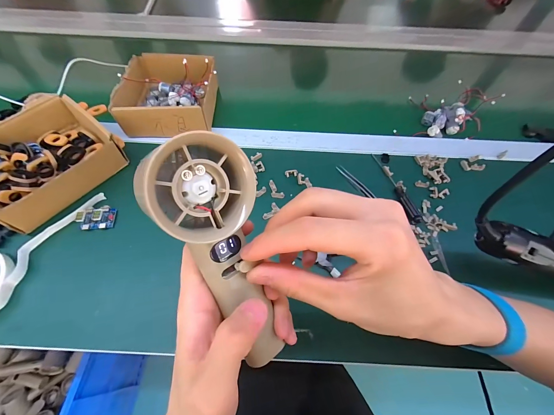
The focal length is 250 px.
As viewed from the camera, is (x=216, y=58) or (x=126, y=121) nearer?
(x=126, y=121)

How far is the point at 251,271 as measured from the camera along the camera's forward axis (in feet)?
0.501

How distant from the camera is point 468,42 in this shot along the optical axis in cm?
108.2

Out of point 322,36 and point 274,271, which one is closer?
point 274,271

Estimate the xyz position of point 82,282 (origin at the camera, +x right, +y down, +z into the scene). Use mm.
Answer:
(-287, 111, 373)

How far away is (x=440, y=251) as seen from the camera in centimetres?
33.1

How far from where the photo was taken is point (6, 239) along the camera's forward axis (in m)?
0.332

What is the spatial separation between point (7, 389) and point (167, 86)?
38.43 inches

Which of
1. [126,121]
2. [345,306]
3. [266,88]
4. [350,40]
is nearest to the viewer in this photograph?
[345,306]

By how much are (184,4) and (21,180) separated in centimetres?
131.0

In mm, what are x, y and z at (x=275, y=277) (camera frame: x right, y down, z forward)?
(-1, 42, 151)

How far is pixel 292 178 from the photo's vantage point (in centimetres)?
38.9

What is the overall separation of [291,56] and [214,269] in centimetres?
142.2

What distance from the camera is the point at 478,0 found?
2.427 feet

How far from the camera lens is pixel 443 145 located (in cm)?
41.9

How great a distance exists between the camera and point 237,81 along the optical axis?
1432 mm

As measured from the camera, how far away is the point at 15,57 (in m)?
1.026

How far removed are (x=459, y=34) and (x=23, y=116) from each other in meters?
1.531

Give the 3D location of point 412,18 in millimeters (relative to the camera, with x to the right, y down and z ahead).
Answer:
(543, -757, 1011)

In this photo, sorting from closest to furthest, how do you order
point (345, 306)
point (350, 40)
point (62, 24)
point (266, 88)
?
point (345, 306) → point (62, 24) → point (350, 40) → point (266, 88)

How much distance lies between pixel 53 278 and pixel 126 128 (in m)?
0.238

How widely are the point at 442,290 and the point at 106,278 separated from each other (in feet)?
1.482

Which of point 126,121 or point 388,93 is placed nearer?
point 126,121
